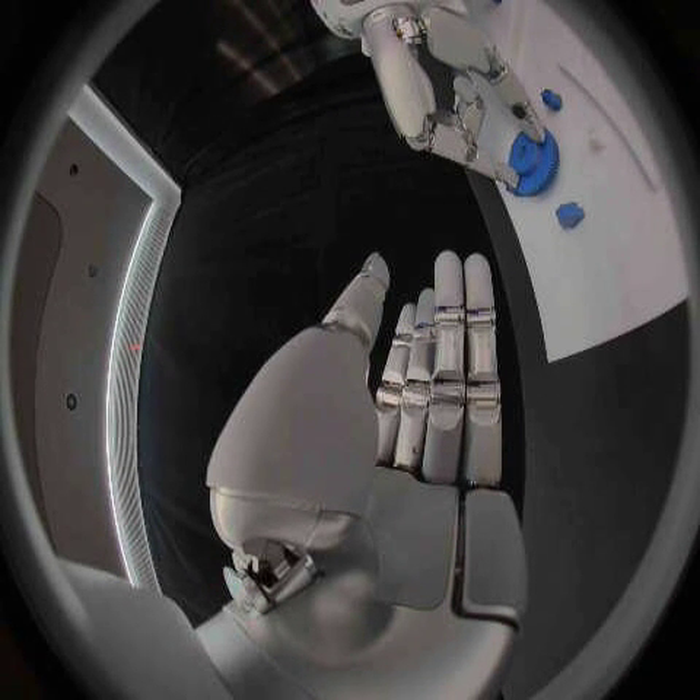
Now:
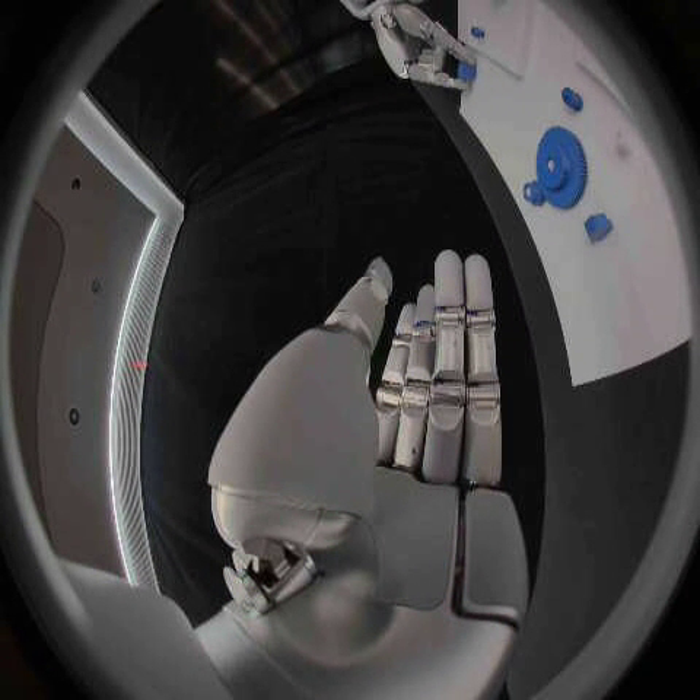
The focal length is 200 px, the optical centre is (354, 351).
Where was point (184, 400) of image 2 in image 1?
[181, 382]
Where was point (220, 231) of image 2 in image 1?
[219, 215]
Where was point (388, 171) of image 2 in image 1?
[386, 160]
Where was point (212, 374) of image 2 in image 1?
[209, 355]
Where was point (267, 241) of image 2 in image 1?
[265, 226]
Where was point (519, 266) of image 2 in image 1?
[503, 255]
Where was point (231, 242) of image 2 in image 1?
[229, 227]
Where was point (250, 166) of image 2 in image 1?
[248, 152]
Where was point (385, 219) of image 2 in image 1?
[382, 207]
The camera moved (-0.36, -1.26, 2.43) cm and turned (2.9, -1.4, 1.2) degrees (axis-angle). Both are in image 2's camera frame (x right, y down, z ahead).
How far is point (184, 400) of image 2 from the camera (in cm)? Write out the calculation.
Same point in image 1: (181, 382)
Lens distortion: too large to triangulate
Estimated depth ≈ 74.6 cm
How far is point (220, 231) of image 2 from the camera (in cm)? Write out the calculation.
Same point in image 1: (219, 215)
Lens distortion: too large to triangulate
Estimated depth ≈ 94.2 cm
